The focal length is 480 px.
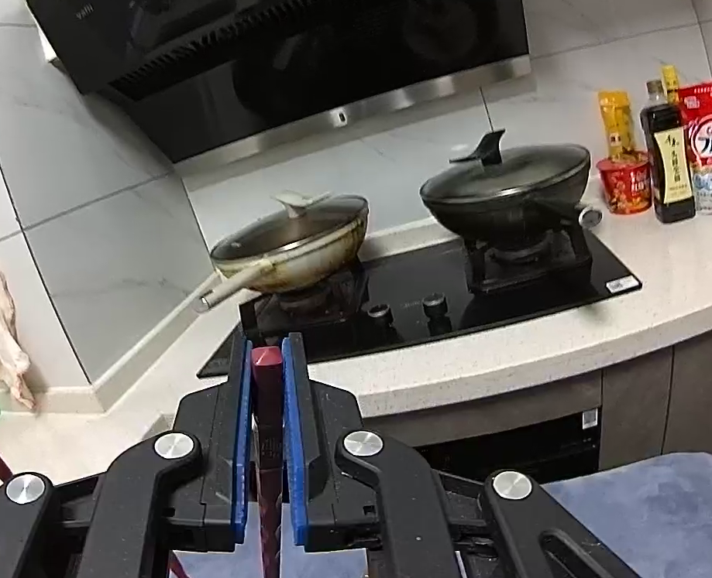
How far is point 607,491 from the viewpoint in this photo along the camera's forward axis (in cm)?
42.9

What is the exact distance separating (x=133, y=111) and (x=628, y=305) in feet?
3.460

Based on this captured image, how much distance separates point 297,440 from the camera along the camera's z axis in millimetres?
83

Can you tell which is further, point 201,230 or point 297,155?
point 201,230

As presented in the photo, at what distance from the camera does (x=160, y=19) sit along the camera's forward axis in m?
0.704

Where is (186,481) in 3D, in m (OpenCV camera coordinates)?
(-0.027, 0.033, 0.073)

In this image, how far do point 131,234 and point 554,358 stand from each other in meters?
0.847

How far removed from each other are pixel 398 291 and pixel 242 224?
0.506 metres

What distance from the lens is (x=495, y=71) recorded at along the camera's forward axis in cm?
93.4

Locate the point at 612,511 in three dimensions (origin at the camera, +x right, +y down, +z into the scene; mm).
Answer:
(270, 230, 403)

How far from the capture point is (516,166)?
2.440ft

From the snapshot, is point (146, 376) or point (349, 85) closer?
point (146, 376)

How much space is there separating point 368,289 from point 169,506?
91.4 cm

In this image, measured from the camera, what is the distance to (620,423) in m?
0.637

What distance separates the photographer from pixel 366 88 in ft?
3.160

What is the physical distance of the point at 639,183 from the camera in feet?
2.840

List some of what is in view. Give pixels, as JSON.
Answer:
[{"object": "blue mat", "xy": [653, 526]}]

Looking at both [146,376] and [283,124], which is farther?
[283,124]
